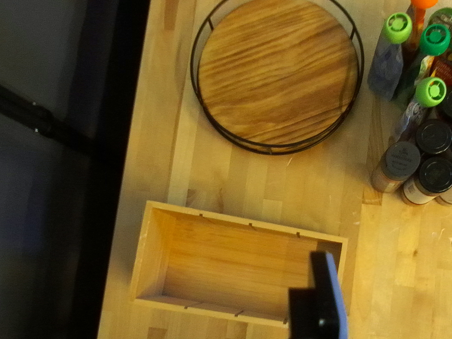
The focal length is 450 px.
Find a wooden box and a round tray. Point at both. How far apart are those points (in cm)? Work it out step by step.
Wooden box: at (222, 262), depth ≈ 63.9 cm
Round tray: at (276, 60), depth ≈ 64.2 cm
Difference in the image plane ≈ 29.9 cm
Depth difference = 64.2 - 63.9 = 0.3 cm
Straight-line distance = √(difference in the image plane² + depth difference²) = √(29.9² + 0.3²) = 29.9 cm
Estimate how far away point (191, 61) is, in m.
0.656
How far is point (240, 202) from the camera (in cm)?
65.4
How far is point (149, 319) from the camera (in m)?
0.646
